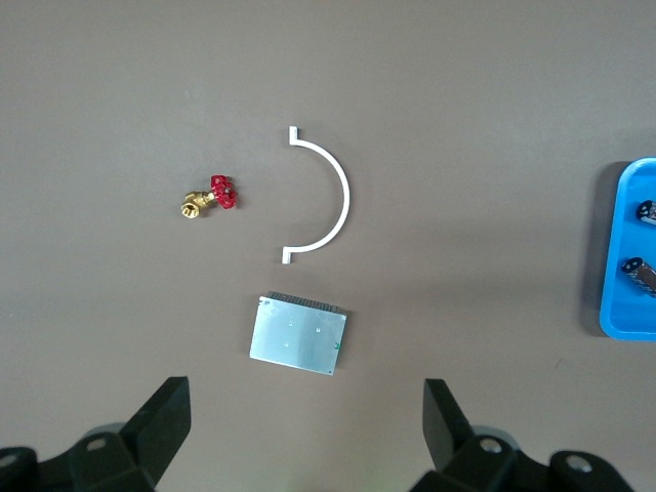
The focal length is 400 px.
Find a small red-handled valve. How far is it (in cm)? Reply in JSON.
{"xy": [223, 195], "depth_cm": 56.1}
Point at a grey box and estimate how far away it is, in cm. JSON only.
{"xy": [299, 330], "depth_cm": 59.0}
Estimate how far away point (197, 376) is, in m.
0.649
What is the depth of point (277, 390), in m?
0.647
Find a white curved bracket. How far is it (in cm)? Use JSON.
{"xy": [288, 250], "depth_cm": 58.7}
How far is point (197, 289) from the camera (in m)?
0.625
